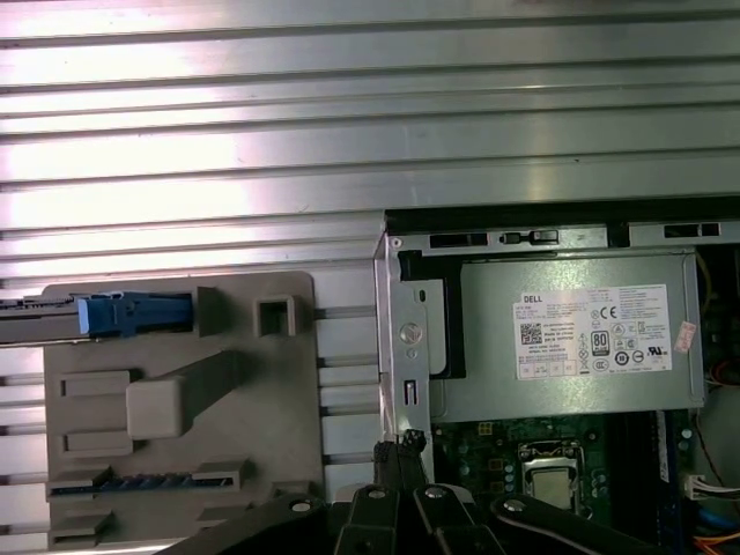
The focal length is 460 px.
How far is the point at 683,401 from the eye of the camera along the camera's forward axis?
222mm

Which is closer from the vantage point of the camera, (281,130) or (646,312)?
(646,312)

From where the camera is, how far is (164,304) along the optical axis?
29.1 centimetres

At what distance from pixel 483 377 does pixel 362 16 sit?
323mm

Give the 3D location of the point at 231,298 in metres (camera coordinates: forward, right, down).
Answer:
(0.371, -0.112, 0.013)

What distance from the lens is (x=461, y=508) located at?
0.103 m

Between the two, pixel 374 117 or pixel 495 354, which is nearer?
pixel 495 354

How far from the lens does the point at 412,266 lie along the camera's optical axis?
0.210m

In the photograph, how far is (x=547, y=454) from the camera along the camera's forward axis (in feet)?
1.167

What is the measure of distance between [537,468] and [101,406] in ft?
1.143

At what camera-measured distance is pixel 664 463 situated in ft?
1.115

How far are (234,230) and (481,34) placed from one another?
0.878ft

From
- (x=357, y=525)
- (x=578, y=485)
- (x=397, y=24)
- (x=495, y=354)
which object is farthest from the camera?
(x=397, y=24)

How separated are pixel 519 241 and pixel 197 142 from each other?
0.288 meters

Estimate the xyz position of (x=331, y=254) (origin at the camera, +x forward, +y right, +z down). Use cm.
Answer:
(37.9, -3.2, -2.3)

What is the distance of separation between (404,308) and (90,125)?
1.096ft

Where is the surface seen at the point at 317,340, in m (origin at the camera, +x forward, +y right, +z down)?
(0.376, -0.043, 0.048)

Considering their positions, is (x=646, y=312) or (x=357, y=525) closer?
(x=357, y=525)

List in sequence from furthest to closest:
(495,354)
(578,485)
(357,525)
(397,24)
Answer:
(397,24) → (578,485) → (495,354) → (357,525)

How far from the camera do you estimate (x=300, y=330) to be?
0.351m

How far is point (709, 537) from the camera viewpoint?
33.6cm

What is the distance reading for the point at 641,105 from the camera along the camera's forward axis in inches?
15.30

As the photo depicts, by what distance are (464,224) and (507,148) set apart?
0.208 meters
